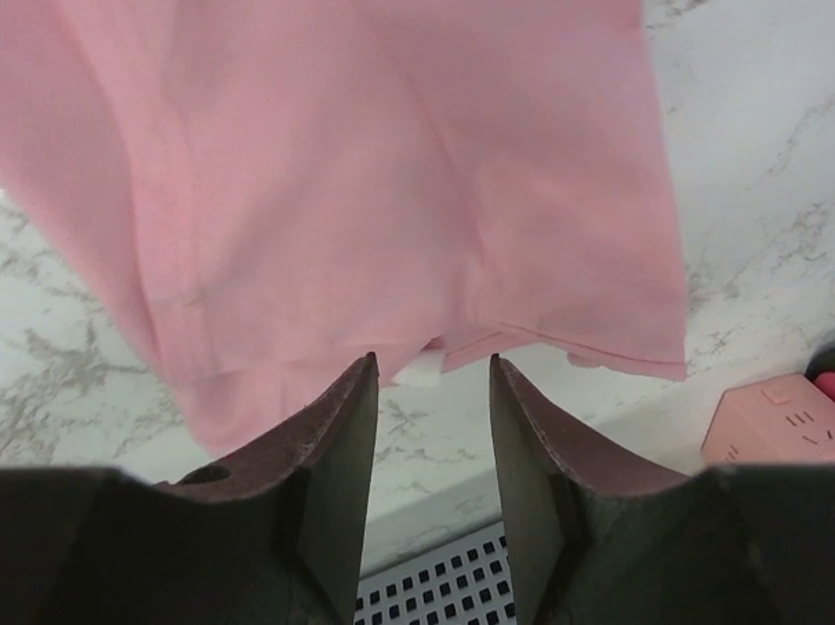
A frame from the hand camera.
the depth move for the pink cloth at (301,169) to reach the pink cube at (777,418), relative to the camera, is farther
For the pink cloth at (301,169) to get to the pink cube at (777,418), it must be dragged across the image to the right.
